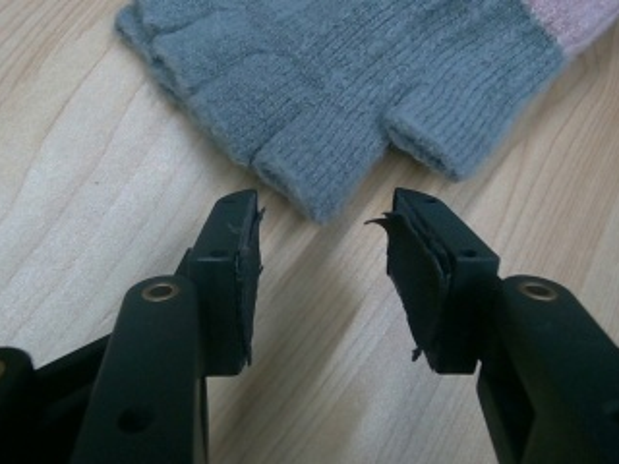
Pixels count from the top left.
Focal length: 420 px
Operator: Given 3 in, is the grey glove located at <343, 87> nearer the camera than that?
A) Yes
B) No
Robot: B
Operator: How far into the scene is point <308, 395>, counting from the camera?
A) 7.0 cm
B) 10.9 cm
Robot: B
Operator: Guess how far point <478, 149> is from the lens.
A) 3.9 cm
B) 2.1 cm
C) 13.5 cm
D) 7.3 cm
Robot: C
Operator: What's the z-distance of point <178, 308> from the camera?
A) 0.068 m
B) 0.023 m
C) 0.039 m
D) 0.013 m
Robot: A
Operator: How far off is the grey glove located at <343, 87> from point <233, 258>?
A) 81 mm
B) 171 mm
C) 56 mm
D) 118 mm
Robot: A
